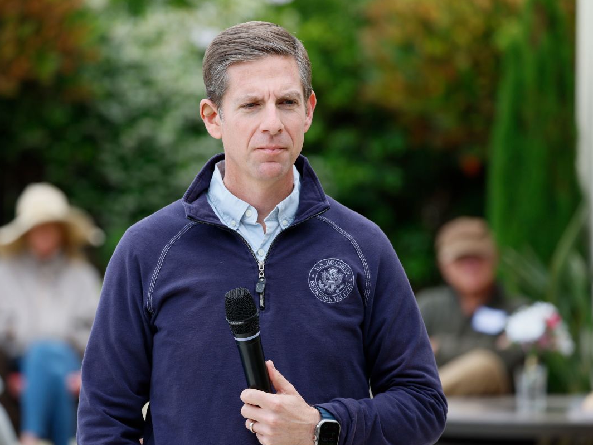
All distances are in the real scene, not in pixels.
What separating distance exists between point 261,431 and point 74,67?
18.9 m

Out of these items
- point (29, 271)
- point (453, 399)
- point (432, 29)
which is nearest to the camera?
point (453, 399)

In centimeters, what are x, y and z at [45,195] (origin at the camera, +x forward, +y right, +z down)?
(1191, -151, -16)

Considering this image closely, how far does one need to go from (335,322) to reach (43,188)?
30.1ft

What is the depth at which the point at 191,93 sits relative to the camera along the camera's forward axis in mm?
23411

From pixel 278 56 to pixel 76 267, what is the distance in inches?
340

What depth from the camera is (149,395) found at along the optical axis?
3280mm

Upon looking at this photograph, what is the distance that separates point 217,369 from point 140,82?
2042cm

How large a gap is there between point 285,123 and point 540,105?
11099mm

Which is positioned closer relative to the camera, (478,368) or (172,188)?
(478,368)

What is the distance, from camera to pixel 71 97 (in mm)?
21943

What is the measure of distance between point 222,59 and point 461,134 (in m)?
20.5

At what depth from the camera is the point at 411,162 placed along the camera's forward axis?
27.1 m

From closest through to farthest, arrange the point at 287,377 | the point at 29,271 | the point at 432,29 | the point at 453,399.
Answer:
the point at 287,377
the point at 453,399
the point at 29,271
the point at 432,29

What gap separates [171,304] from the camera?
3187 mm

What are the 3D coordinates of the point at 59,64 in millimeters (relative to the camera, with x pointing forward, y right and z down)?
(21131, -2529, -1679)

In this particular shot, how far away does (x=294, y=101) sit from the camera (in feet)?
10.5

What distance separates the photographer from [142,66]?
23436 mm

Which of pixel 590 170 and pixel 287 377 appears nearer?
pixel 287 377

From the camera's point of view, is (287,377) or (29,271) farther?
(29,271)

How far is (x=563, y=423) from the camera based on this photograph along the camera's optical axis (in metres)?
7.53

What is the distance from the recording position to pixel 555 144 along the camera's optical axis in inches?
548

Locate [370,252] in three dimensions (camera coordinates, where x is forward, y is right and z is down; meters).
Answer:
(3.27, 0.12, 0.05)
